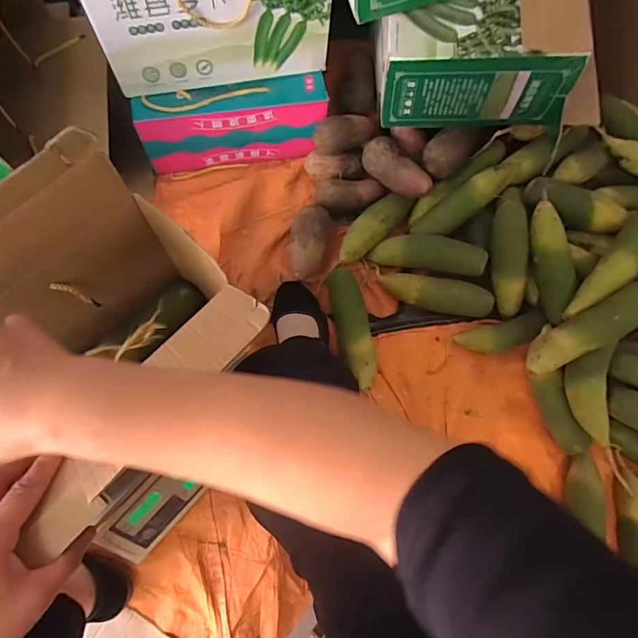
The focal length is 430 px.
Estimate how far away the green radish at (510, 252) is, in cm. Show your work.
Endpoints: (510, 187), (509, 317)
Real size ≈ 22.4 cm
Size in pixels = √((510 - 509)² + (317 - 187)²) = 130 px
Distance from the camera = focal length · real size / size in pixels = 430 · 22.4 / 130 = 74.1 cm
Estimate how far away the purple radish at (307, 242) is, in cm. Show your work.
Endpoints: (318, 205), (298, 280)
Real size ≈ 14.2 cm
Size in pixels = √((318 - 298)² + (280 - 205)²) = 78 px
Distance from the camera = focal length · real size / size in pixels = 430 · 14.2 / 78 = 78.3 cm
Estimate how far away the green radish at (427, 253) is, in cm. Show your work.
Endpoints: (371, 250), (486, 265)
Real size ≈ 20.6 cm
Size in pixels = √((486 - 371)² + (265 - 250)²) = 116 px
Distance from the camera = focal length · real size / size in pixels = 430 · 20.6 / 116 = 76.4 cm
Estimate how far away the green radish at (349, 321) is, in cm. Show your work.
Endpoints: (339, 266), (365, 390)
Real size ≈ 21.6 cm
Size in pixels = √((365 - 339)² + (390 - 266)²) = 127 px
Distance from the camera = focal length · real size / size in pixels = 430 · 21.6 / 127 = 73.1 cm
